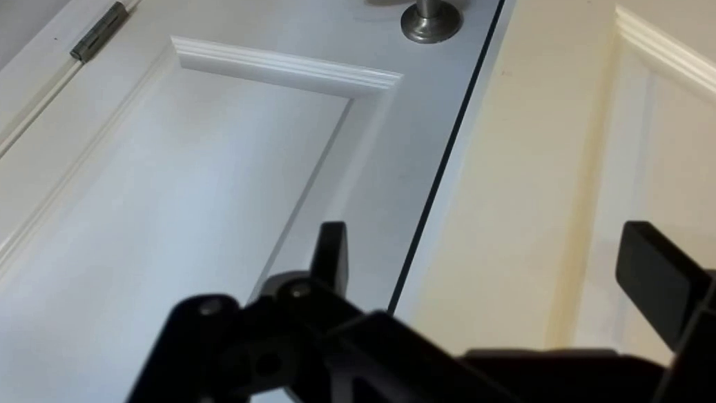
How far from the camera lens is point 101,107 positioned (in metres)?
0.582

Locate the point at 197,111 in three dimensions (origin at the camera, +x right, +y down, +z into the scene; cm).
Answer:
(-16.6, -9.4, 53.8)

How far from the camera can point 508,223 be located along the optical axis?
25.9 cm

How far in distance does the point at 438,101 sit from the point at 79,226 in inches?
14.39

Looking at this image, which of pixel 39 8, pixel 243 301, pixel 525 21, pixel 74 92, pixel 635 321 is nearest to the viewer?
pixel 635 321

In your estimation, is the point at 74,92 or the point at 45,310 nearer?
the point at 45,310

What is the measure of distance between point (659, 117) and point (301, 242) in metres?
0.293

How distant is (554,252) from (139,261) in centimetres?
36.9

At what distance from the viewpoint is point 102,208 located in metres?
0.513

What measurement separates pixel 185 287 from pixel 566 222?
325 mm

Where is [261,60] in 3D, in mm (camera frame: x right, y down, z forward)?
(-103, -152, 551)

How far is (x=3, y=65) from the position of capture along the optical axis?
2.147ft

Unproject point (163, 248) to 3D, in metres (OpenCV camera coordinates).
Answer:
(-0.176, 0.043, 0.475)

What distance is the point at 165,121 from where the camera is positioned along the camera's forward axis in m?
0.544

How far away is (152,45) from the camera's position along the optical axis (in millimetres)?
600

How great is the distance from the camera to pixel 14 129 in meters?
0.598

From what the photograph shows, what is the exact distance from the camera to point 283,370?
0.118m

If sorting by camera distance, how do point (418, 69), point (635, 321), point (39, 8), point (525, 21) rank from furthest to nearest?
point (39, 8)
point (418, 69)
point (525, 21)
point (635, 321)

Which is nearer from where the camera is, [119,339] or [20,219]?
[119,339]

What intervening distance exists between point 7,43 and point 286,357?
743mm

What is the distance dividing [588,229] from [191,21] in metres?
0.505

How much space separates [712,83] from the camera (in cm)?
35.8

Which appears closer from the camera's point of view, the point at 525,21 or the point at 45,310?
the point at 525,21
